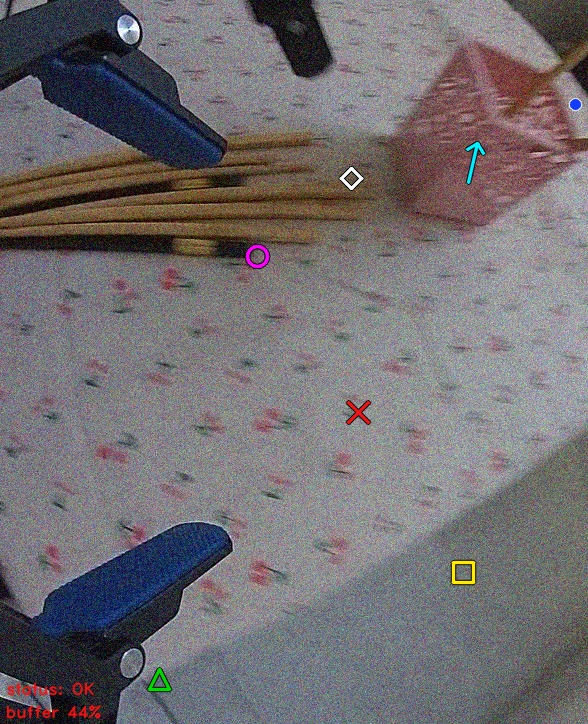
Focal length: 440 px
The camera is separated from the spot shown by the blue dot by 36.4 cm.
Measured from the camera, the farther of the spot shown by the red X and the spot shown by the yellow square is the spot shown by the yellow square.
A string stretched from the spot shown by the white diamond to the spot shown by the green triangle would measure 52.4 cm.
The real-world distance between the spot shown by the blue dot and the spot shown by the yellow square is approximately 59.6 cm.
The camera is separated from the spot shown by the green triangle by 38.6 cm.
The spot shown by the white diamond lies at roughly 26.2 cm from the camera.
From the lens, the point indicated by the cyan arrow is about 19.5 cm away.
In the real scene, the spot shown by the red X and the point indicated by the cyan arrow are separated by 15.6 cm, point to point.
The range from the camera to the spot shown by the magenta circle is 23.4 cm.
